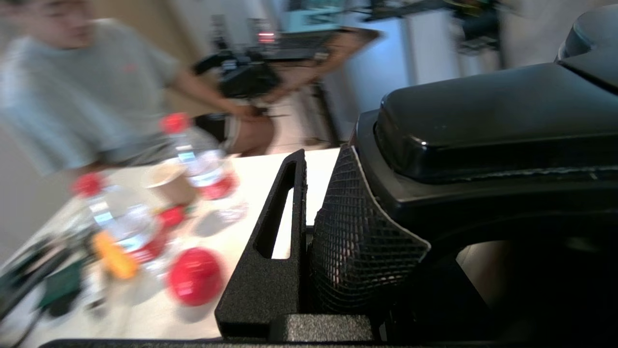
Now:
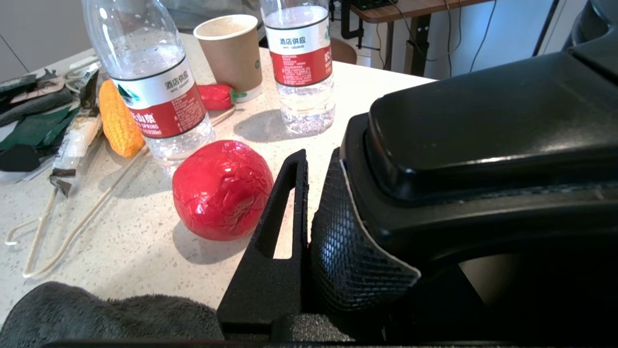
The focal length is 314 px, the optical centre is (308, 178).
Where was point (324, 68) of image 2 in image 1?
[235, 182]
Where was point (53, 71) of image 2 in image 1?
[47, 237]
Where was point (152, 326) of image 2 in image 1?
out of view
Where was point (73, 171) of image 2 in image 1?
[101, 300]
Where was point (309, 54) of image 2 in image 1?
[222, 181]
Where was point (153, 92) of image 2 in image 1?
[140, 238]
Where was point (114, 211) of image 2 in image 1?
[134, 314]
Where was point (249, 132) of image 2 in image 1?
[203, 231]
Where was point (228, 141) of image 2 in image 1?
[190, 249]
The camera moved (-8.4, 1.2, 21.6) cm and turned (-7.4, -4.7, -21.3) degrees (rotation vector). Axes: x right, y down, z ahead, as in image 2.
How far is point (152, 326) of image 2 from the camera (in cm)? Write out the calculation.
Same point in image 1: out of view, so can't triangulate
Depth ≈ 18.2 cm
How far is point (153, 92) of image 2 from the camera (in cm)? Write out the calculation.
Same point in image 1: (140, 238)
Lens distortion: small
With the camera's turn undone = (140, 238) rotated by (7.4, 4.7, 21.3) degrees = (169, 139)
Parallax in y = 139 - 92 = 47 px
Pixels from centre = 139 - 178 = -39 px
Depth = (focal length * move down - pixels from centre * move ahead) / parallax = (314 * 1.2 - (-39) * 21.6) / 47 = (376.8 - (-842.4)) / 47 = 1219.2 / 47 = 25.9 cm
